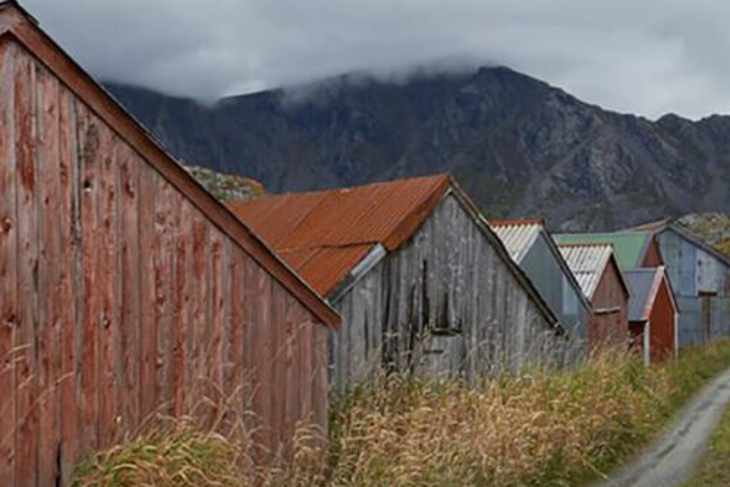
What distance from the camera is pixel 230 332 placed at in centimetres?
749

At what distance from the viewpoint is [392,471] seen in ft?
25.4

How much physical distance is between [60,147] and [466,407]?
18.7 ft

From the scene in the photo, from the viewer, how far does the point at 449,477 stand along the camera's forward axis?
8261 mm

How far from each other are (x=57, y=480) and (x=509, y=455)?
5136 millimetres

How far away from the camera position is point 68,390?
239 inches

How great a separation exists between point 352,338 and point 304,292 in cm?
337

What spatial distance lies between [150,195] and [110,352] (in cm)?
127

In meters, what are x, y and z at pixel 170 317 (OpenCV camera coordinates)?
(-1.58, 0.60, 6.96)

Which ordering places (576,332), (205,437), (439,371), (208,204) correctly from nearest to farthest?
1. (205,437)
2. (208,204)
3. (439,371)
4. (576,332)

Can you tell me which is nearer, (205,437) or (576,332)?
(205,437)

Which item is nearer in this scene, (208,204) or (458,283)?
(208,204)

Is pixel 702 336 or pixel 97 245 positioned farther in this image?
pixel 702 336

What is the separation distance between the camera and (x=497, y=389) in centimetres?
1052

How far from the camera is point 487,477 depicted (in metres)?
9.03

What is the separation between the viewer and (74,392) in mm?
6121

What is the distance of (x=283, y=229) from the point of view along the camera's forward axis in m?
13.9

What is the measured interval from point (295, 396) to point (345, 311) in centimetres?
318

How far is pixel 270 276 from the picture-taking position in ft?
25.9

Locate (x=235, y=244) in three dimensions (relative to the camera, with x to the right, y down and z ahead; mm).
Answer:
(-1131, 8, 7532)

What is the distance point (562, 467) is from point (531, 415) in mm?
1147

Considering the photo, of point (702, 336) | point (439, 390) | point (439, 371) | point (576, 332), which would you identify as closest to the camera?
point (439, 390)

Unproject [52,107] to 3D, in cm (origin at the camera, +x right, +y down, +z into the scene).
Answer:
(-223, -97, 608)
